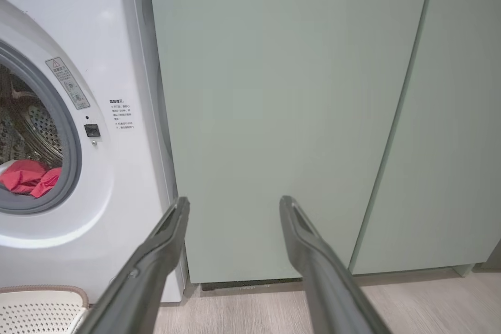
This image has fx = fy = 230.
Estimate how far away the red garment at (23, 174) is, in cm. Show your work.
True size: about 8.6 cm
Edges: (9, 189), (37, 161)
Size in the image = sqrt((37 - 9)^2 + (189 - 161)^2) = 40 px
Distance from the camera = focal length * true size / size in the image = 230 * 8.6 / 40 = 49.5 cm
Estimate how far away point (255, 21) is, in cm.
34.3
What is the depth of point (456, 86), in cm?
40.5
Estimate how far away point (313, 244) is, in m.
0.080
